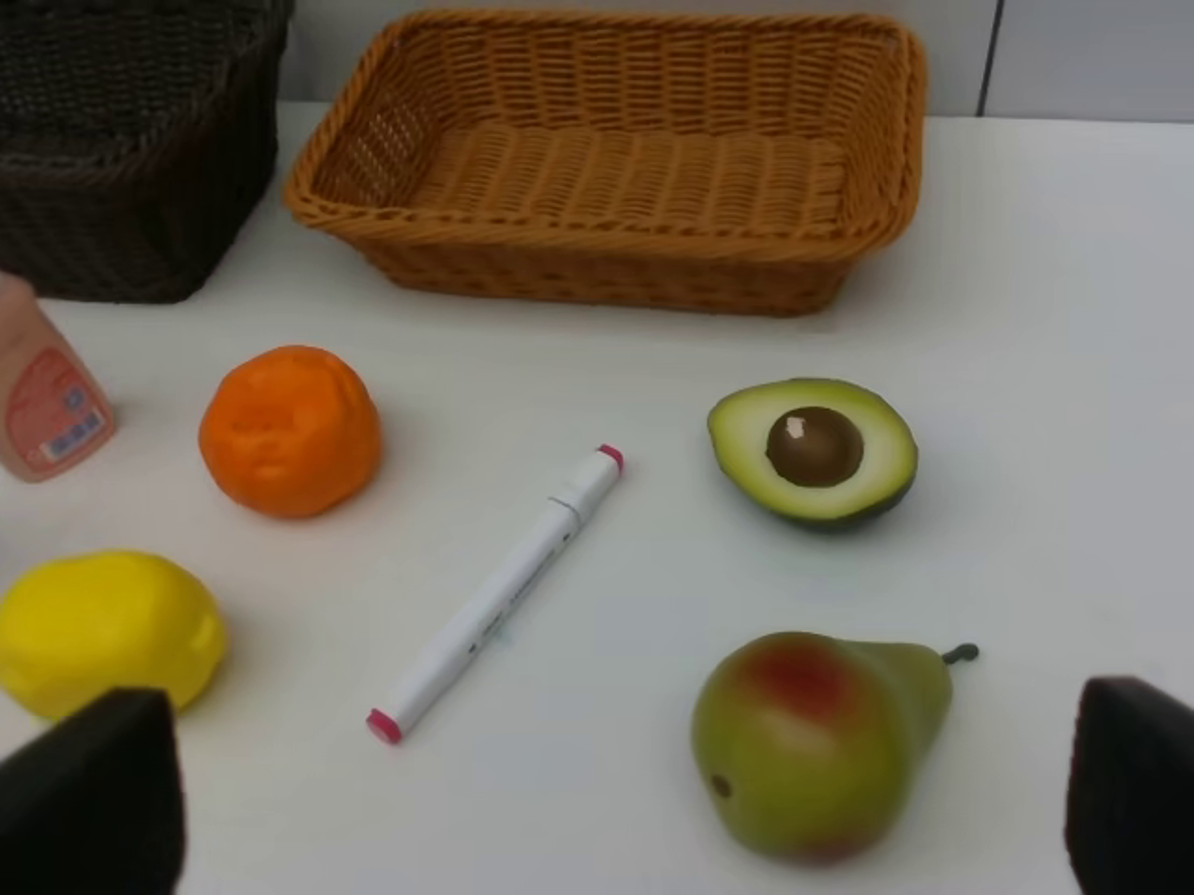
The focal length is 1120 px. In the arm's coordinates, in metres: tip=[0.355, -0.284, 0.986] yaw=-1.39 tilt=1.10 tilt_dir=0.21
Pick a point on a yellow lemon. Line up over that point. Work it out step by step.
Yellow lemon: pixel (112, 625)
Spot straight below the gripper: below the picture
Gap right in the picture ≈ -0.183 m
Gap up in the picture ≈ 0.154 m
Picture right, in the arm's axes = (cos(yaw), sin(yaw)) = (cos(-1.39), sin(-1.39)) = (0.180, -0.984)
Picture up, in the arm's axes = (-sin(yaw), cos(yaw)) = (0.984, 0.180)
Move = gap right × picture right + gap up × picture up = -0.183 × (0.180, -0.984) + 0.154 × (0.984, 0.180) = (0.119, 0.208) m
Target = tip + move = (0.355, -0.284) + (0.119, 0.208) = (0.474, -0.076) m
Length of the move = √(0.119² + 0.208²) = 0.240 m
Already lined up (within 0.02 m)? 0.240 ≥ 0.02, so no
